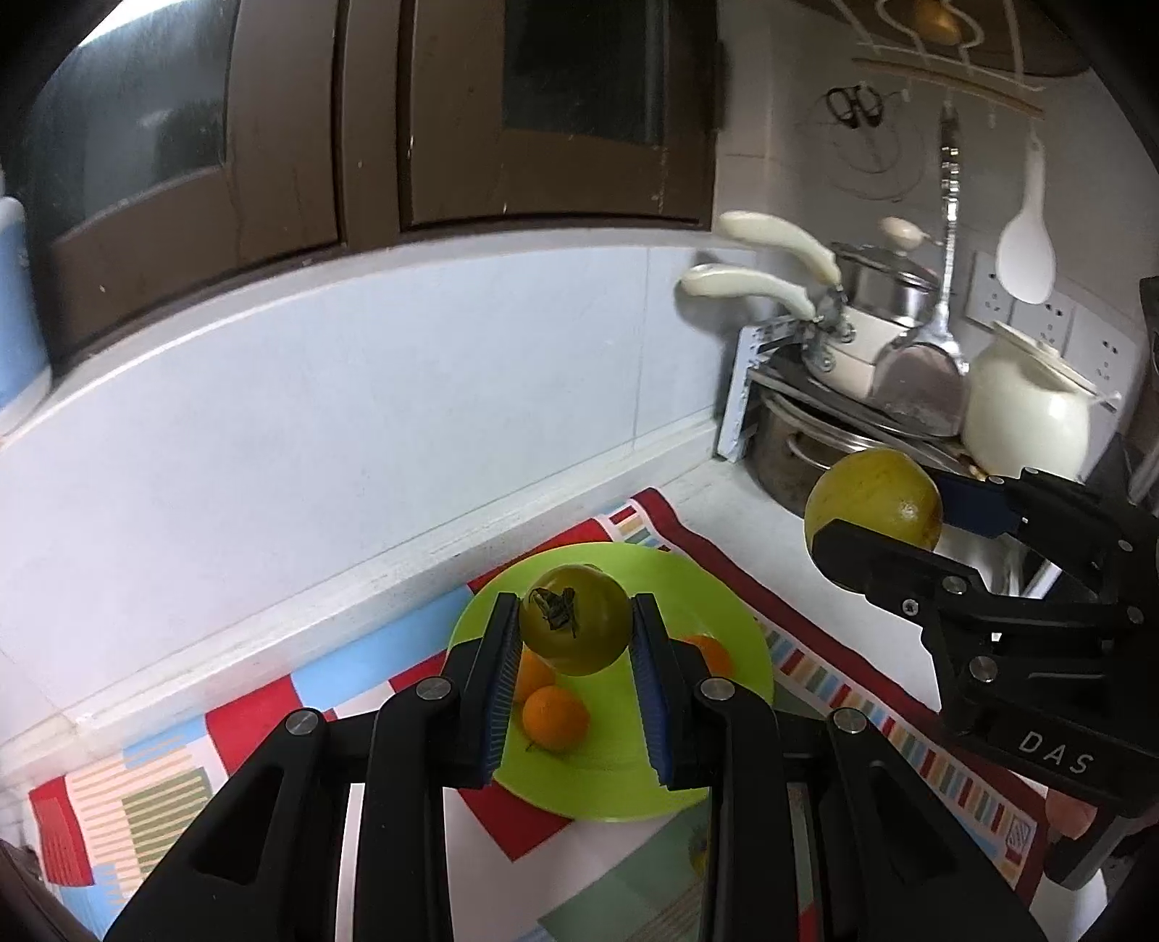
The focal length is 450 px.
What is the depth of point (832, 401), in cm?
36.3
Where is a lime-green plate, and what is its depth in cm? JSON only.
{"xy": [605, 780], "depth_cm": 21.9}
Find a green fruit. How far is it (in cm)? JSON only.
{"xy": [577, 613], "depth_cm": 10.3}
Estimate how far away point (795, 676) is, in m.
0.282
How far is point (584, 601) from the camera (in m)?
0.105
